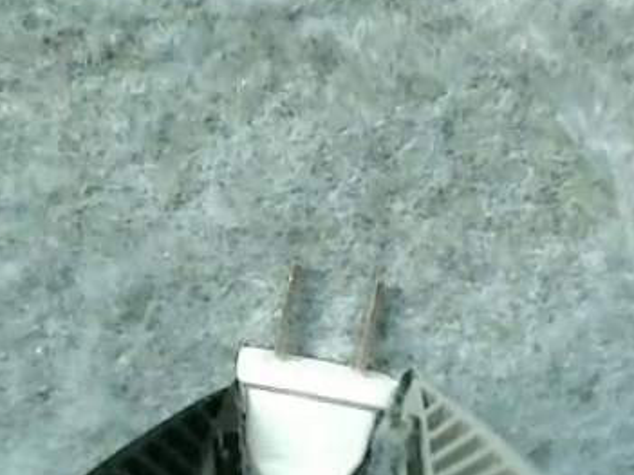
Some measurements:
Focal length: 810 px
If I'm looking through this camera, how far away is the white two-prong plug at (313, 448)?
The distance from the camera to the white two-prong plug at (313, 448) is 4.8 inches.
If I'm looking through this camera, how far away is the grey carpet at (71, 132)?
The distance from the camera to the grey carpet at (71, 132) is 4.8 inches.
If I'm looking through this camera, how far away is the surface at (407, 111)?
The distance from the camera to the surface at (407, 111) is 4.9 inches.
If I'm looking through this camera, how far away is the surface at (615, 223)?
The distance from the camera to the surface at (615, 223) is 5.0 inches.
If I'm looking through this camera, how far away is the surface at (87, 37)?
The distance from the camera to the surface at (87, 37) is 4.8 inches.
